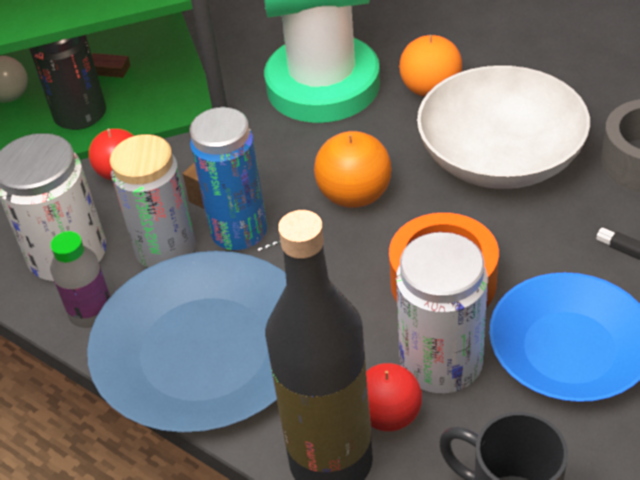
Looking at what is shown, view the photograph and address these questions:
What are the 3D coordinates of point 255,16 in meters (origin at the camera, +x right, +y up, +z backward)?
(-0.087, 0.303, -1.438)

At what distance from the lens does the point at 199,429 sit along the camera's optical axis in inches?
37.70

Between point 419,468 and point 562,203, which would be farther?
point 562,203

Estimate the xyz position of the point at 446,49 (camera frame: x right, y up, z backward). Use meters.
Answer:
(0.149, 0.224, -1.248)

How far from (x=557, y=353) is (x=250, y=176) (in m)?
0.349

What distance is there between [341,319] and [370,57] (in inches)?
22.96

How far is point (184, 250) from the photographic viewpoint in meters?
1.118

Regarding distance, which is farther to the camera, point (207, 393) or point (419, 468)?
point (207, 393)

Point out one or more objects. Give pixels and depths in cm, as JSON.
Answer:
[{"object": "jar", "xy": [228, 178], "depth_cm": 105.7}]

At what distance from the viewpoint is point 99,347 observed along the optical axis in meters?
1.037

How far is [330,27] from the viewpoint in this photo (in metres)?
1.210

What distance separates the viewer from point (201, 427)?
0.959 m

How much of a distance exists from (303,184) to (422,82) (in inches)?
7.56

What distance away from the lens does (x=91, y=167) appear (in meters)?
1.251

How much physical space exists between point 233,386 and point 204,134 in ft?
0.809

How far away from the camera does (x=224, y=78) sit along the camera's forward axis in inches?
53.11

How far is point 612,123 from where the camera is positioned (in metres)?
1.161

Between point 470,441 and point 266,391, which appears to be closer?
point 470,441
